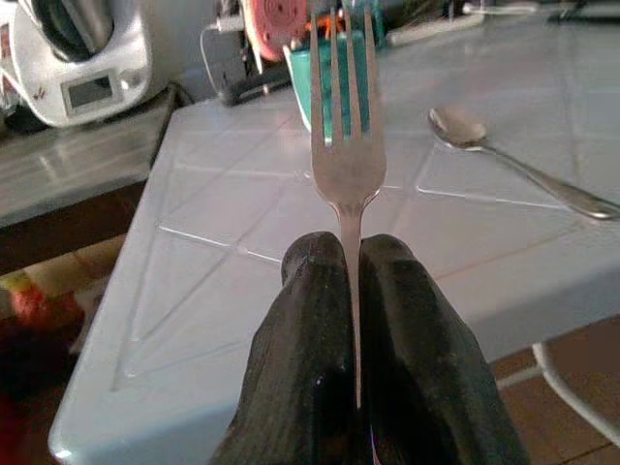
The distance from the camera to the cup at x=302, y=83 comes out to 37.5 cm.
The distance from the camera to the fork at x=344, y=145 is 11.8 cm.
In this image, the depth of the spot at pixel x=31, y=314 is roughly 110.3 cm.
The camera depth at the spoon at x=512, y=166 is 27.2 cm.
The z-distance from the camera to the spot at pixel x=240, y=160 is 43.0 cm.
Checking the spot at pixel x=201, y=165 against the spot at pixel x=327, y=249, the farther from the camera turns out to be the spot at pixel x=201, y=165.
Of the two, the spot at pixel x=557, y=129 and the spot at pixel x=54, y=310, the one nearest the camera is the spot at pixel x=557, y=129.
